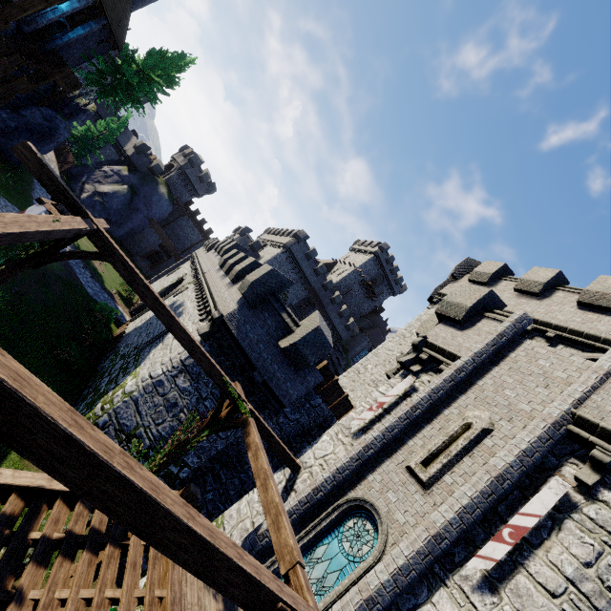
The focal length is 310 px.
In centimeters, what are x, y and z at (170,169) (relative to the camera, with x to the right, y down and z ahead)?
(-2298, -2314, 5197)

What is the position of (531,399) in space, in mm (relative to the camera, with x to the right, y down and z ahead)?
(6386, 2660, 8641)

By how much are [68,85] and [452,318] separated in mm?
33383

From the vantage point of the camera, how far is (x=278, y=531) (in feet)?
17.5

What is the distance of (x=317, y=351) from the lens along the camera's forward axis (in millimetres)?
12742

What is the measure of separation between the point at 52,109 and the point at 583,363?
40.2m

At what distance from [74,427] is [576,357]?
38.7 feet

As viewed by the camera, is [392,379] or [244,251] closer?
[392,379]

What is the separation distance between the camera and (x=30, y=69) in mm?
24781

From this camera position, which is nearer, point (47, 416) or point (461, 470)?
point (47, 416)

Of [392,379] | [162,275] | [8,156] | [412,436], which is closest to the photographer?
[412,436]

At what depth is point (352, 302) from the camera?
60812 mm

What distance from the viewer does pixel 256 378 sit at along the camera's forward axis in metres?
12.5

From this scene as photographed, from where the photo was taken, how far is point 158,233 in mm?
47562

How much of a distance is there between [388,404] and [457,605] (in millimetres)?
5468

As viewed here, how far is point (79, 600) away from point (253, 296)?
10.1m

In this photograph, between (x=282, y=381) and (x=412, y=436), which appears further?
(x=282, y=381)

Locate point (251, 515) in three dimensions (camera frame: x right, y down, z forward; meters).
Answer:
(-1.78, 6.92, 10.09)

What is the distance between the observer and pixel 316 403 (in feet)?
50.1

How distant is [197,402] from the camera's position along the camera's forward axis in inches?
506

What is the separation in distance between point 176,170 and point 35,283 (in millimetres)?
37608

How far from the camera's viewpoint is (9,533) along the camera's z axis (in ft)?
18.0

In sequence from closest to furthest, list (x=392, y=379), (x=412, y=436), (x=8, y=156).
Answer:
(x=412, y=436)
(x=392, y=379)
(x=8, y=156)
